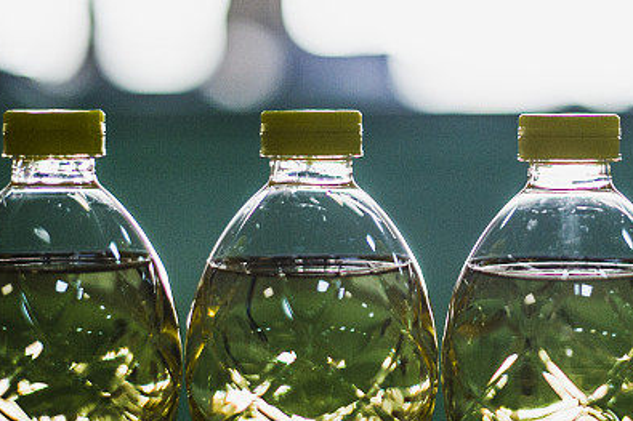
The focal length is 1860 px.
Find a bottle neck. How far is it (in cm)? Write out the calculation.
Location: (571, 175)
Edge pixels: (529, 175), (612, 176)
Size in the image = sqrt((612 - 529)**2 + (176 - 175)**2) = 83 px
Real size ~ 2.7 cm
Depth = focal length * real size / size in the image = 1860 * 2.7 / 83 = 60.5 cm
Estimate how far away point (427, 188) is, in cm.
66.5
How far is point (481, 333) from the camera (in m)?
0.573
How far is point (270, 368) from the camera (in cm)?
56.7
